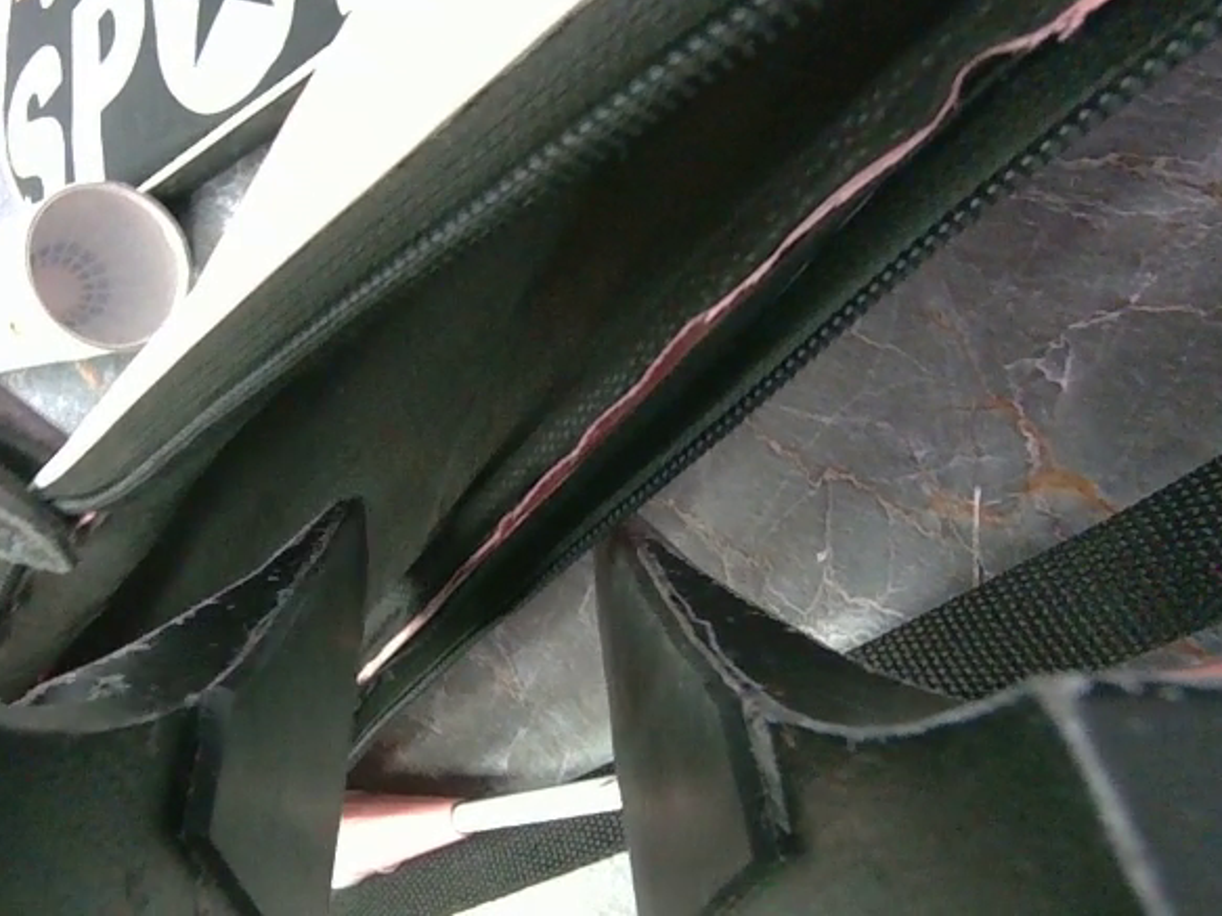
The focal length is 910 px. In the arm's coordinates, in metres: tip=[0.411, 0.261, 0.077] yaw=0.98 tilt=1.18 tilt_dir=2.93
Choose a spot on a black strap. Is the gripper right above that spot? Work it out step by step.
Black strap: at (1181, 539)
Going straight down, the gripper lands at: (693, 524)
Error right in the picture ~ 0.087 m
Error up in the picture ~ -0.004 m
Picture right, in the arm's axes = (cos(yaw), sin(yaw)) = (cos(0.98), sin(0.98)) = (0.557, 0.830)
Picture up, in the arm's axes = (-sin(yaw), cos(yaw)) = (-0.830, 0.557)
Move = error right * picture right + error up * picture up = 0.087 * (0.557, 0.830) + (-0.004) * (-0.830, 0.557) = (0.052, 0.070) m
Target = tip + move = (0.411, 0.261) + (0.052, 0.070) = (0.463, 0.331) m
Distance to move = sqrt(0.052**2 + 0.070**2) = 0.087 m
Lined up (within 0.02 m)? 0.087 >= 0.02, so no
